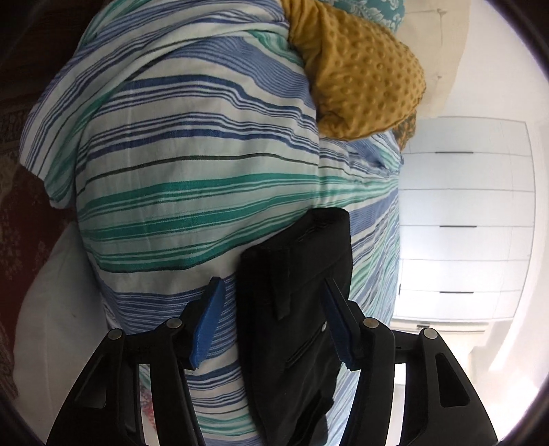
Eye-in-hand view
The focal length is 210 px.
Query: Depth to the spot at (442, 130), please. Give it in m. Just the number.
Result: 1.465
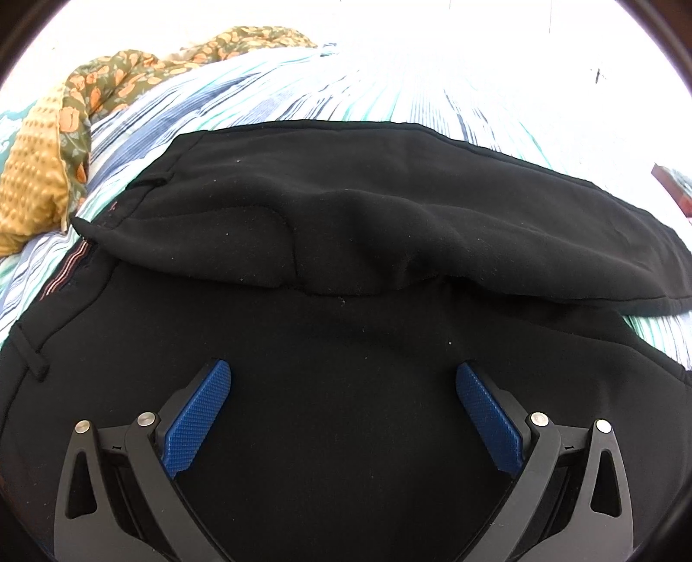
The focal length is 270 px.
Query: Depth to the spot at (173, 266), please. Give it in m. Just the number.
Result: 0.098
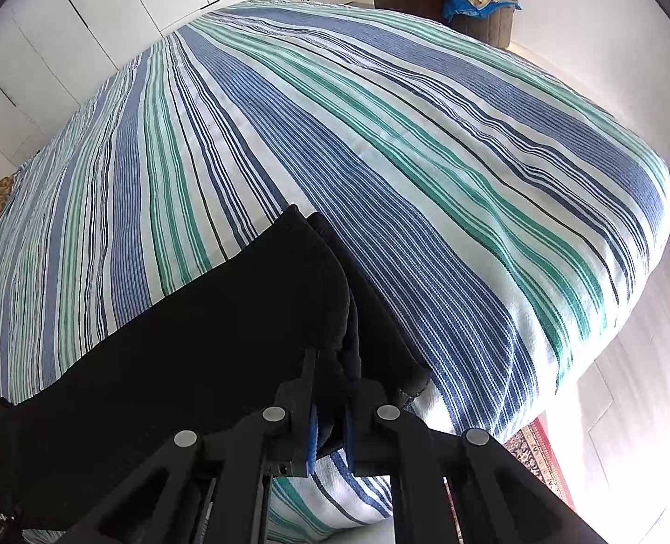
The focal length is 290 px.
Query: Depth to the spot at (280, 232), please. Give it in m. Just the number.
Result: 0.176
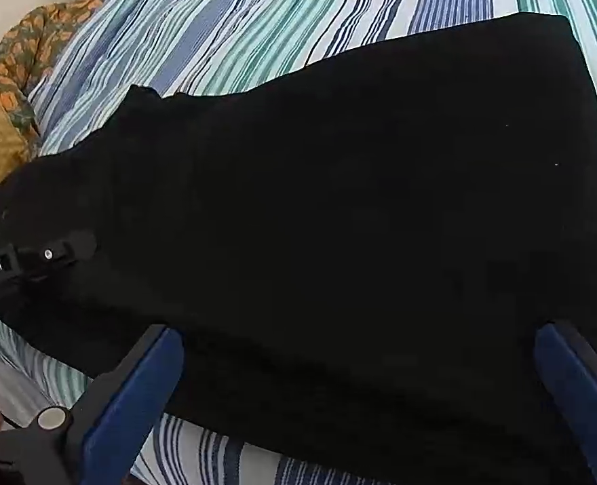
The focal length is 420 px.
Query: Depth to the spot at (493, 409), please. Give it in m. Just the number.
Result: 0.098
